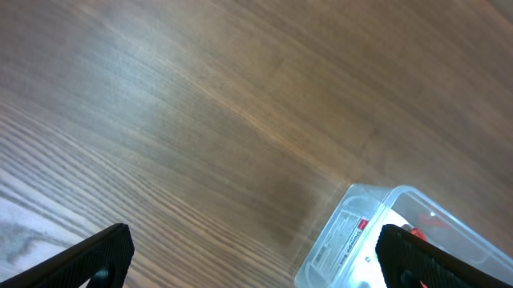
Question: Is the container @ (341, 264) to the gripper's left or to its right?
Answer: Right.

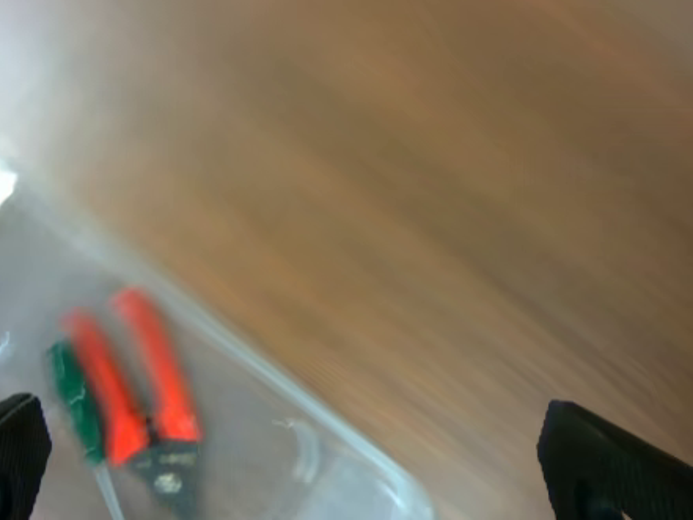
Question: Is the green tool handle to the gripper's left or to its right?
Answer: Left.

